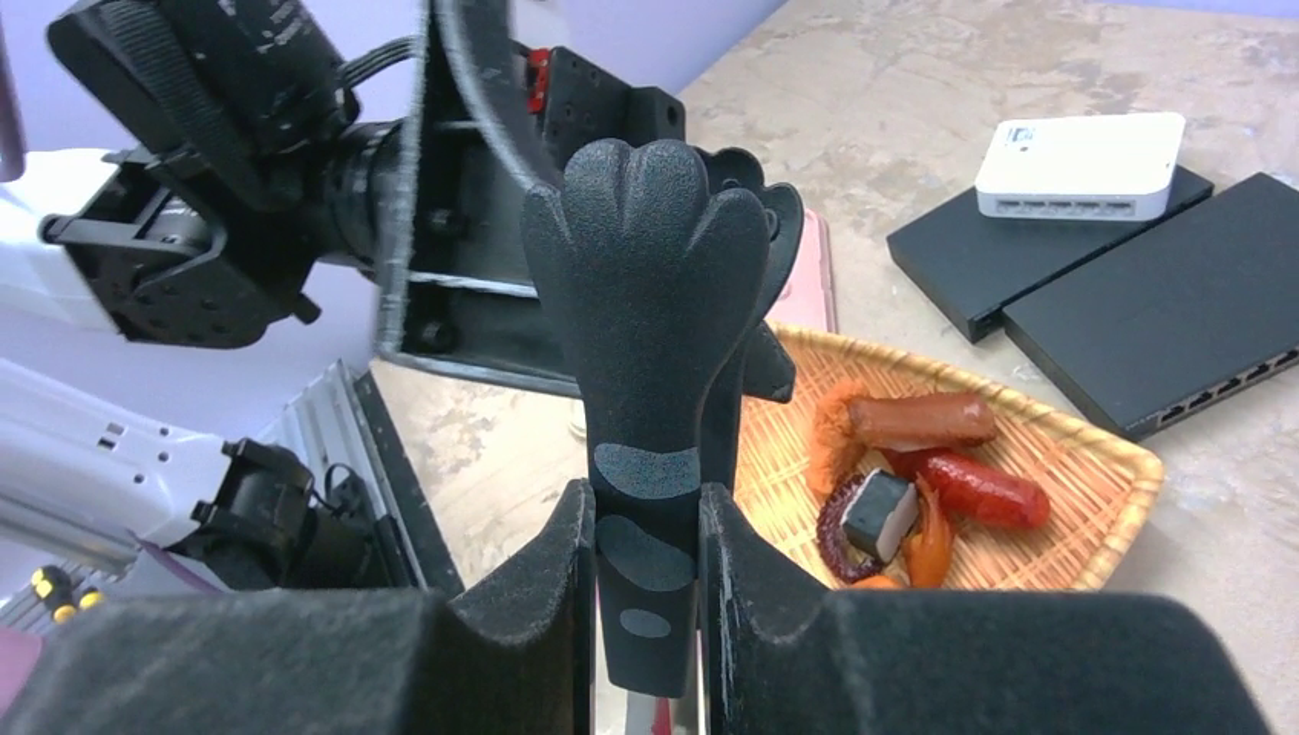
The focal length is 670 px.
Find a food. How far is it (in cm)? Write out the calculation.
Location: (985, 493)
Endpoints: (955, 511), (975, 460)
Apparent span = √((975 − 955)² + (511 − 460)²) = 55 px
Real span ≈ 2.8 cm
Distance = focal length × real span ÷ apparent span = 670 × 2.8 ÷ 55 = 34.1 cm
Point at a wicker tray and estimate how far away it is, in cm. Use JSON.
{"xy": [1097, 473], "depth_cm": 31.8}
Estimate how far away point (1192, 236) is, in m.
0.370
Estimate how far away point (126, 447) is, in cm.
40.1
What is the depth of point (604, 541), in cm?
9.7
